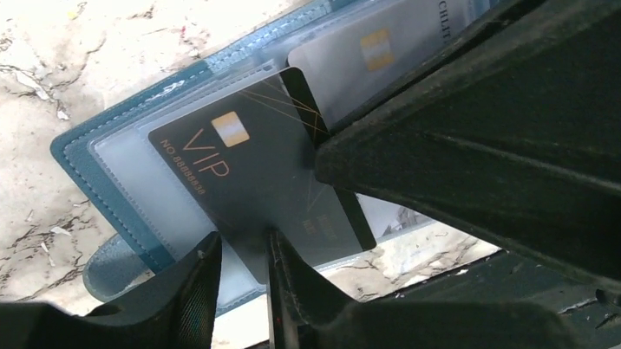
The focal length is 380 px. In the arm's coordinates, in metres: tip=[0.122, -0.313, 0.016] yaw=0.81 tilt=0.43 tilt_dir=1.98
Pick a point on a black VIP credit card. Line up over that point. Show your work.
Black VIP credit card: pixel (235, 148)
Where the gripper would land: (242, 238)
Offset right in the image ≈ -0.003 m
Offset up in the image ≈ 0.040 m
Image right, in the arm's axes = (cos(yaw), sin(yaw)) = (cos(0.81), sin(0.81)) = (0.689, 0.724)
Image up, in the arm's axes = (-sin(yaw), cos(yaw)) = (-0.724, 0.689)
Move = offset right * image right + offset up * image up = -0.003 * (0.689, 0.724) + 0.040 * (-0.724, 0.689) = (-0.031, 0.025) m
Target = tip + move = (0.122, -0.313) + (-0.031, 0.025) = (0.091, -0.288) m
Distance to move = sqrt((-0.031)^2 + 0.025^2) = 0.040 m
Lined up already (within 0.02 m)? 0.040 >= 0.02, so no
